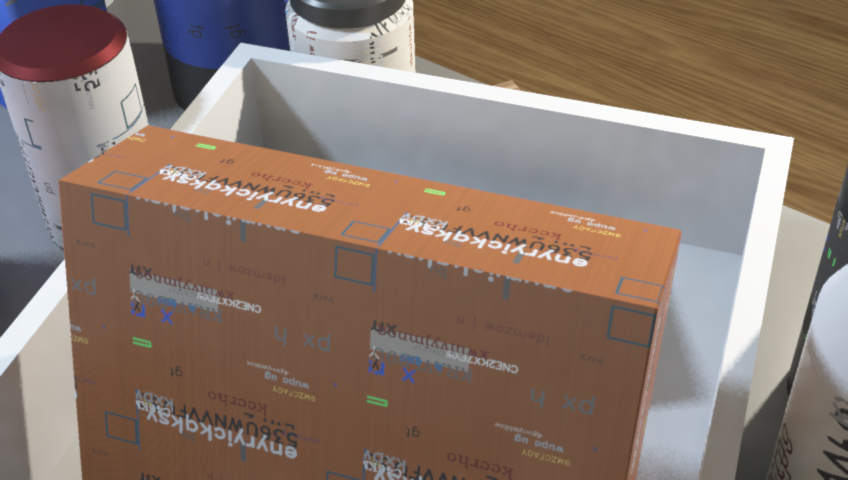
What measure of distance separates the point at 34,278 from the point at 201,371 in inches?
9.36

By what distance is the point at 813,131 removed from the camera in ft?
6.538

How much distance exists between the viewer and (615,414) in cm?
37.5

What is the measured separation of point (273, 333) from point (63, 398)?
16.4cm

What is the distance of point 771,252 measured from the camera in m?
0.514

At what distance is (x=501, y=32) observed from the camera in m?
2.247

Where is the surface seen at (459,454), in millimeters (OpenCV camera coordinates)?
(12, 74, 401)

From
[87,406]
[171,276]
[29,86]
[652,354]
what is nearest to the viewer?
[652,354]

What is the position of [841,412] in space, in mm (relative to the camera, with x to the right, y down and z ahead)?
(147, 61, 409)

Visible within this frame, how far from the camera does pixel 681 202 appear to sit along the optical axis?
1.990 feet

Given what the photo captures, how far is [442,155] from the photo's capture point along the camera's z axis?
639 millimetres

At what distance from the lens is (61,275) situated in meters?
0.514

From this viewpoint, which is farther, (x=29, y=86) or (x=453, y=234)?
(x=29, y=86)

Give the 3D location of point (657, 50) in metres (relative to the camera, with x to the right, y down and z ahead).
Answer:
(0.438, -0.356, 2.187)

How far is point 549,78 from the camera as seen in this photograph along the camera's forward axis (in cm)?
212.9

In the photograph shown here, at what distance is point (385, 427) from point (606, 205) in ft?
0.848

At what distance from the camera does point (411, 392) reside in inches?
15.62

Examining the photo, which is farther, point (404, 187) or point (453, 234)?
point (404, 187)

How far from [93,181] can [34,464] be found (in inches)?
6.51

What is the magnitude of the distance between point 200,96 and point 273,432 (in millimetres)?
246

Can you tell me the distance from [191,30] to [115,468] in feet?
1.004

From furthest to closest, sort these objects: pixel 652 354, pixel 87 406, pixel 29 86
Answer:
pixel 29 86 → pixel 87 406 → pixel 652 354
